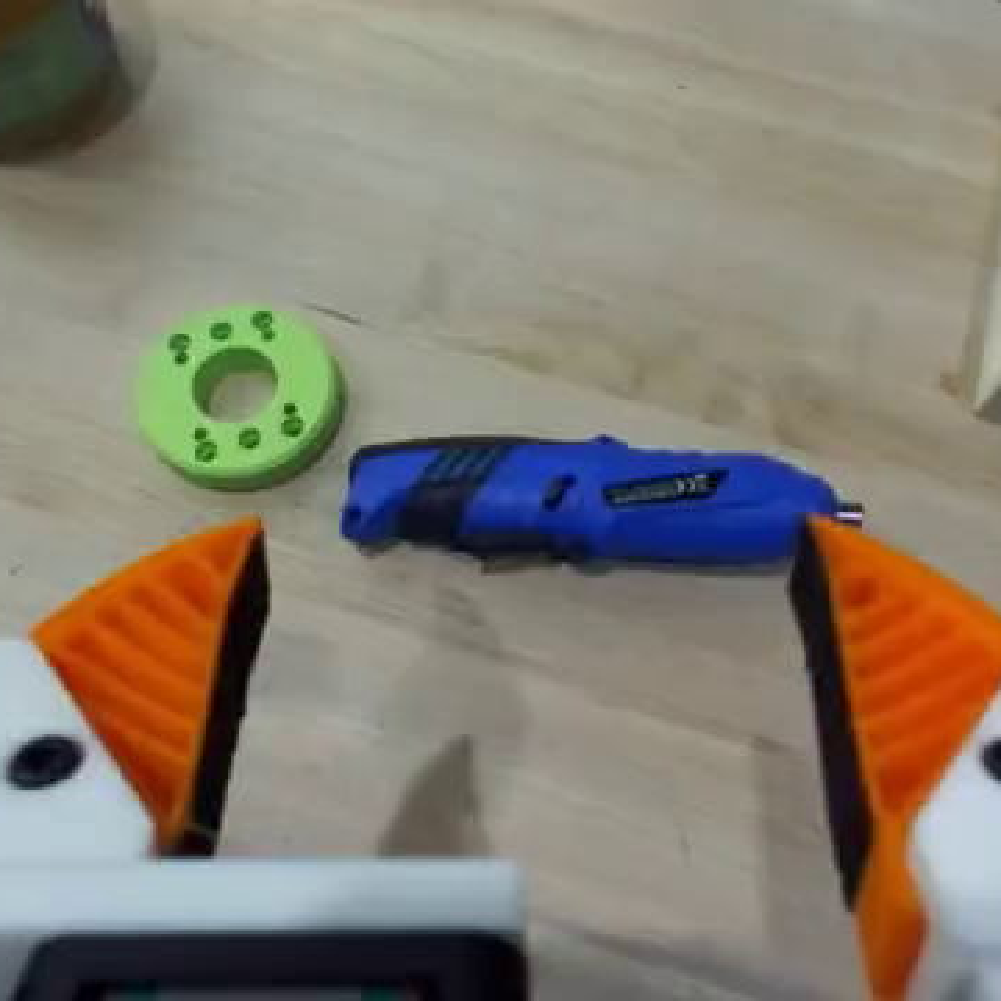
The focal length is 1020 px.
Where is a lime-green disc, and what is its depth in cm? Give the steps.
Position in the image: (246, 454)
Endpoints: (137, 397), (343, 397)
Size in pixels = 343 − 137 = 206 px
Actual size ≈ 9.1 cm
Distance = focal length × actual size / size in pixels = 1020 × 9.1 / 206 = 45.1 cm
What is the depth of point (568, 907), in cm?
38.9
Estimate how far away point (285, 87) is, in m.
0.549
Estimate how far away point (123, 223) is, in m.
0.512
